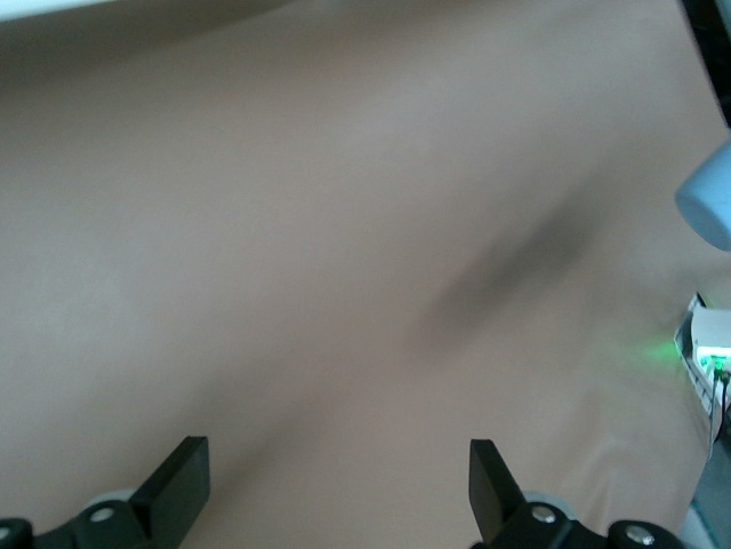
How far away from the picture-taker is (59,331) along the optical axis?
390 millimetres

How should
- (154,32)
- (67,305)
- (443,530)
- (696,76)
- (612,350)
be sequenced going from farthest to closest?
(696,76), (612,350), (443,530), (154,32), (67,305)

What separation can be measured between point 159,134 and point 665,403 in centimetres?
104.1

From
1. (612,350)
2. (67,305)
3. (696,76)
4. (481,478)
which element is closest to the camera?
(481,478)

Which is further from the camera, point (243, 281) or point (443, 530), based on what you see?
point (443, 530)

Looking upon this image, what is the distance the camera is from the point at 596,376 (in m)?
0.801

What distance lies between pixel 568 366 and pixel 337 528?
48.0 centimetres

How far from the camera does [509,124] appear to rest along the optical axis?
0.769 m

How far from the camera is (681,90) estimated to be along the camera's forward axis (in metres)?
1.189

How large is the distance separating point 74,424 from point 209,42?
42.0 centimetres

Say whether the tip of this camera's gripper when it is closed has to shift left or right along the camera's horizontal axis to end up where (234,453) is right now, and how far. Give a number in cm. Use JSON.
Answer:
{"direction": "left", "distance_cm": 12.8}

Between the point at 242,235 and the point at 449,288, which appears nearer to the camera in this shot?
the point at 242,235

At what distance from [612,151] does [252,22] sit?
0.784m

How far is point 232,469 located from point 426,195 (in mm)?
432

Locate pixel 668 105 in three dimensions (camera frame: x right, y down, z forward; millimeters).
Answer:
(773, -447, 1131)

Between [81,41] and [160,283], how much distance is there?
9.77 inches

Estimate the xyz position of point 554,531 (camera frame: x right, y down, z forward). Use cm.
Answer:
(4.1, 5.6, 9.7)

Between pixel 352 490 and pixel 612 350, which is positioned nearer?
pixel 352 490

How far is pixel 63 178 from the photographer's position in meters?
0.407

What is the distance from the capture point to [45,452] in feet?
1.224

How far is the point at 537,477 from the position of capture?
68.0 centimetres

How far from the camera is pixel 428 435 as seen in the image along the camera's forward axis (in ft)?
1.918

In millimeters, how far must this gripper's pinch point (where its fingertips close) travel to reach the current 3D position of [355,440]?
385

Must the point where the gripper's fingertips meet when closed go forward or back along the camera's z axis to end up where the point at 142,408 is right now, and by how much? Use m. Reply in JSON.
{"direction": "forward", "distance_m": 0.251}

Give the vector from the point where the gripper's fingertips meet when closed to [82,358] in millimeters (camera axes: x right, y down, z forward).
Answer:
(-248, 9, 232)

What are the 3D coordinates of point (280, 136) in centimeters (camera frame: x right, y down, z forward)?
(-10.7, -17.1, 53.1)

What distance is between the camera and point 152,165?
450 mm
